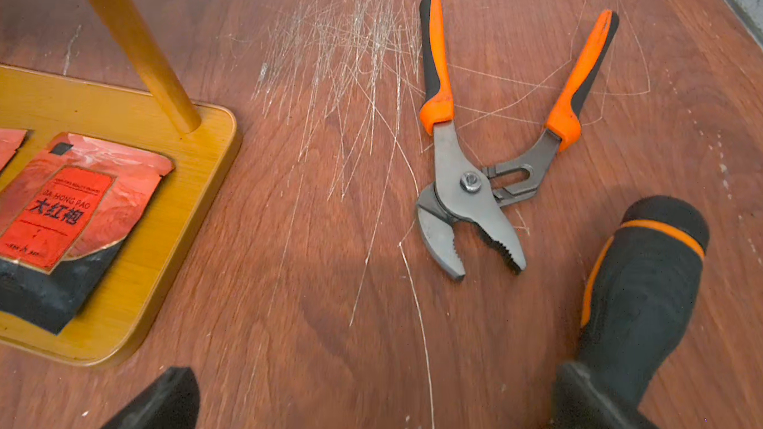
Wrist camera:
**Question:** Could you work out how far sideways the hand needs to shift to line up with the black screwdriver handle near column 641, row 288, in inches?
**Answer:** Best guess: 4.1 in to the right.

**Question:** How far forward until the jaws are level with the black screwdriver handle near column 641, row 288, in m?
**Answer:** About 0.053 m along the axis.

